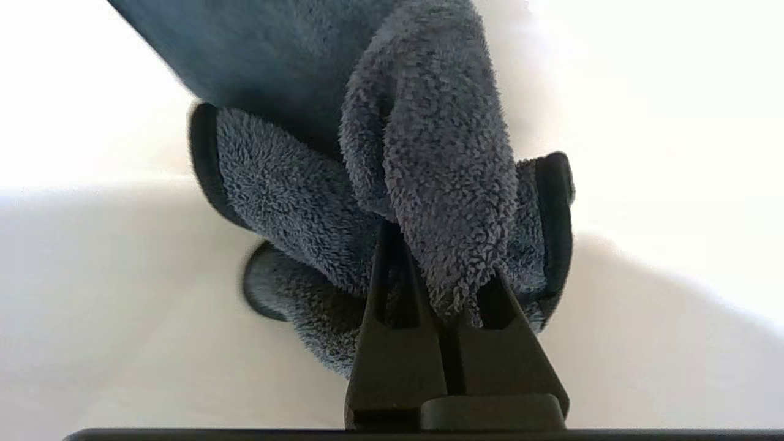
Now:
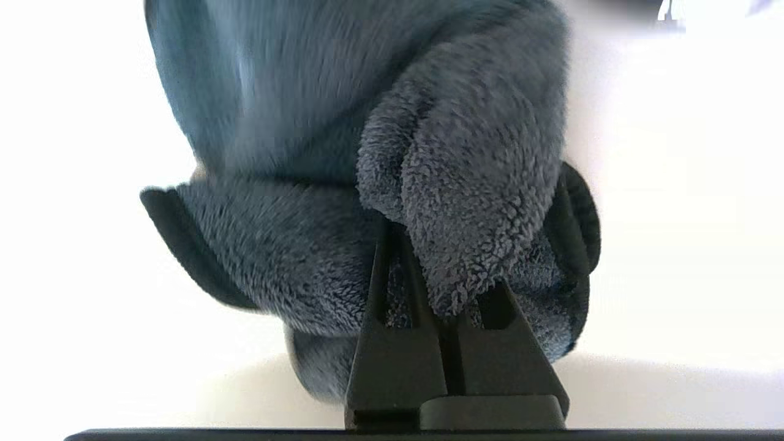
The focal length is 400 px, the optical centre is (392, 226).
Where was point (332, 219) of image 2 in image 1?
moved
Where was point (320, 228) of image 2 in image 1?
moved
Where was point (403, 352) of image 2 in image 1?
on the gripper
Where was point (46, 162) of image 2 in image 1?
out of view
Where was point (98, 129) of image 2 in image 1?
out of view
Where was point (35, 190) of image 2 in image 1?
out of view
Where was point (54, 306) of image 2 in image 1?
out of view
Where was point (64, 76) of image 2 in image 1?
out of view
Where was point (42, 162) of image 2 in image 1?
out of view
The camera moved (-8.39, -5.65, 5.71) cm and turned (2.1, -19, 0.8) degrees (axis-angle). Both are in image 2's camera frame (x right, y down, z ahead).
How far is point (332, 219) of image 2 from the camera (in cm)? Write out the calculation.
Same point in image 1: it moved, so can't triangulate
Estimated depth ≈ 12.3 cm
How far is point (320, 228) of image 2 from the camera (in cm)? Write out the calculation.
Same point in image 1: it moved, so can't triangulate
Estimated depth ≈ 12.1 cm
